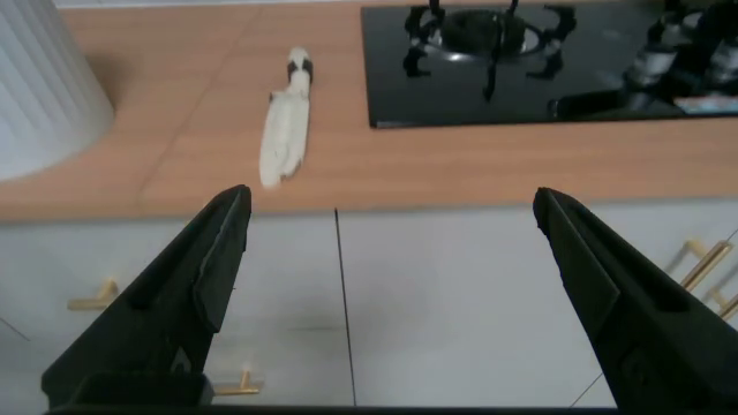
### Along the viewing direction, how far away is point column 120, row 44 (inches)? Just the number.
20.5

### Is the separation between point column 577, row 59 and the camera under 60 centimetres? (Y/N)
Y

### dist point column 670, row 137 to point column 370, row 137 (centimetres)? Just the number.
30.1

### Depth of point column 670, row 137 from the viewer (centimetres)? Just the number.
37.7

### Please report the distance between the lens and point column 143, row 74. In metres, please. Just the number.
0.459

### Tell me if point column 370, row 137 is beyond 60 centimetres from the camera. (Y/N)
N

